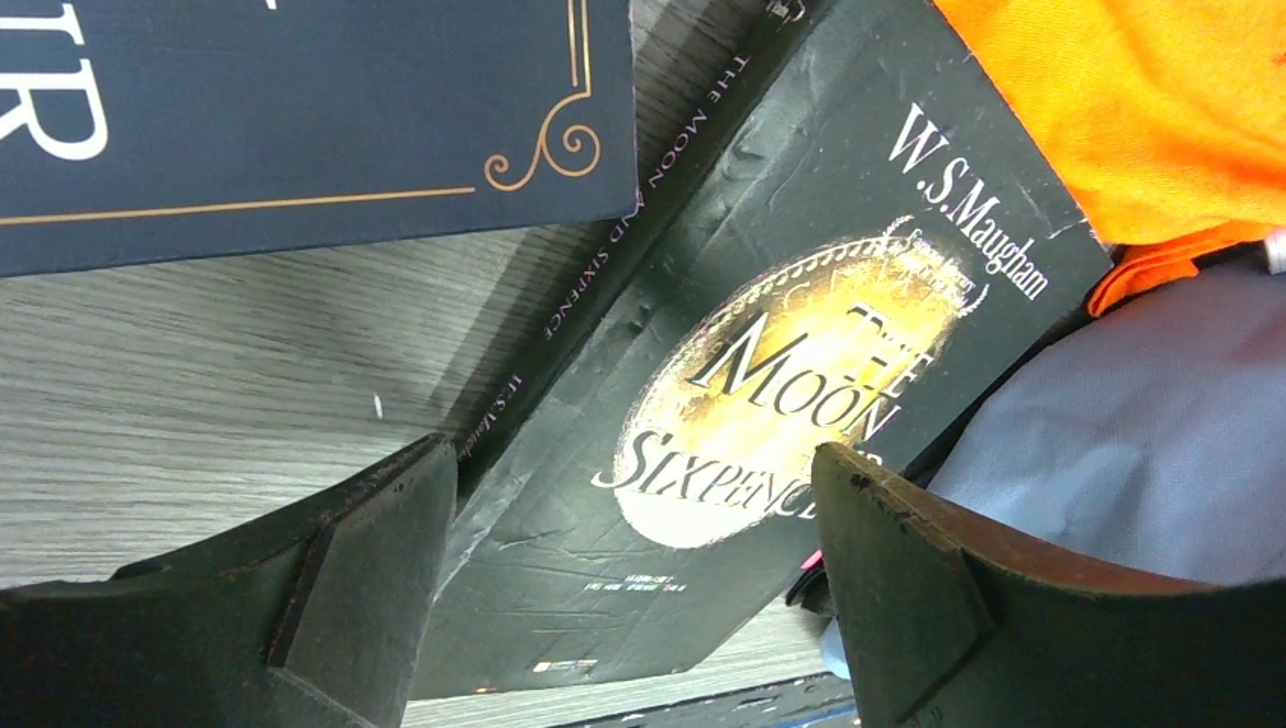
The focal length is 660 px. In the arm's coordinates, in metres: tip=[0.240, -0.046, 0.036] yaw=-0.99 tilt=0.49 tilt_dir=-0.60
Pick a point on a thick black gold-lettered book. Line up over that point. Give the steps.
Thick black gold-lettered book: at (225, 128)
Going straight down, the gripper lands at: (624, 435)
Error right in the image ≈ -0.054 m
Error up in the image ≈ 0.083 m
Image right, in the arm's axes = (cos(yaw), sin(yaw)) = (cos(-0.99), sin(-0.99)) = (0.549, -0.836)
Image up, in the arm's axes = (-sin(yaw), cos(yaw)) = (0.836, 0.549)
Move = error right * image right + error up * image up = -0.054 * (0.549, -0.836) + 0.083 * (0.836, 0.549) = (0.040, 0.091) m
Goal = tip + move = (0.240, -0.046) + (0.040, 0.091) = (0.280, 0.045) m
Distance to move = sqrt(0.040^2 + 0.091^2) = 0.099 m
Lined up to begin with (within 0.02 m)? 0.099 >= 0.02, so no
